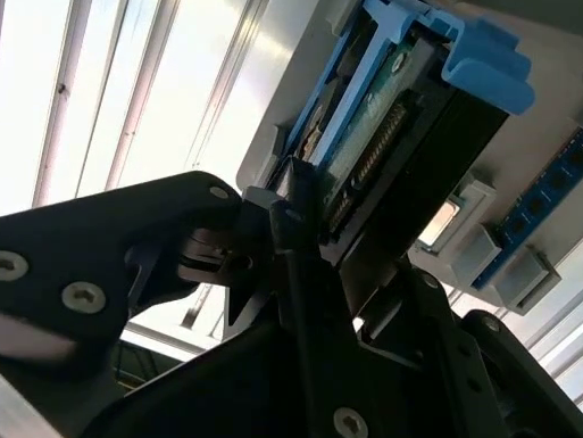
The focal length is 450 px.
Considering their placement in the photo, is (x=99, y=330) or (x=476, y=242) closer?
(x=99, y=330)

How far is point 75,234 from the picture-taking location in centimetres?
7.9

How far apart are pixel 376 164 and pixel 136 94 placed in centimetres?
19.2

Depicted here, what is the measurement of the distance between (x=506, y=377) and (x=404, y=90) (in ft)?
0.233

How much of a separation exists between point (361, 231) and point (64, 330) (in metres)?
0.070

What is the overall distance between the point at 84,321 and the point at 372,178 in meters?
0.070

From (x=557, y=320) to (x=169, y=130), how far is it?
0.301 m

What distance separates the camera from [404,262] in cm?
13.0

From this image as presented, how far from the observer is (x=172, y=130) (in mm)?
265

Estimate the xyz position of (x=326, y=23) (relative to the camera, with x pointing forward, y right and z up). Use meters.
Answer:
(0.226, 0.018, 0.097)

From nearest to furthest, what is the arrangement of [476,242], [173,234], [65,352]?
[65,352] < [173,234] < [476,242]

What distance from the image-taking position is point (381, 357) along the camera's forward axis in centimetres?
9.0

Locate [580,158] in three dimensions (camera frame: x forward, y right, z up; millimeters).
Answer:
(234, 153, 32)

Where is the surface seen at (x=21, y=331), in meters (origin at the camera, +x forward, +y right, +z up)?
(0.062, -0.037, -0.015)

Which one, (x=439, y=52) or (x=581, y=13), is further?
(x=581, y=13)

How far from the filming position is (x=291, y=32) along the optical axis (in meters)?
0.235

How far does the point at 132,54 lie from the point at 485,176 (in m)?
0.208

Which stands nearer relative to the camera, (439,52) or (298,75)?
(439,52)

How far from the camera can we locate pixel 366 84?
0.441 ft

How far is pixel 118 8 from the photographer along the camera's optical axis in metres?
0.234

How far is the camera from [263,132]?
25.6 centimetres

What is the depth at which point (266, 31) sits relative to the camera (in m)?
0.235

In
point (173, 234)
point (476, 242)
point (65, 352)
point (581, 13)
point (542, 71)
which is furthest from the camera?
point (476, 242)
